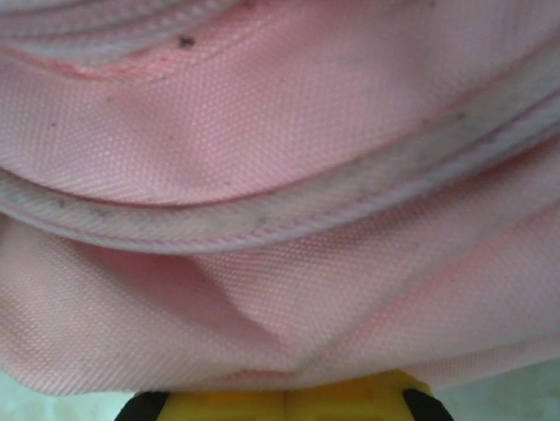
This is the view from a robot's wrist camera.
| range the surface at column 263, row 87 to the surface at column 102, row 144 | 2.9 cm |
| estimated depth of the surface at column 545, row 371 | 9.7 cm |
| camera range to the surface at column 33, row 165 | 6.5 cm |
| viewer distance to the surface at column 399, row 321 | 6.0 cm |
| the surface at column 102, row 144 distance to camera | 6.3 cm |
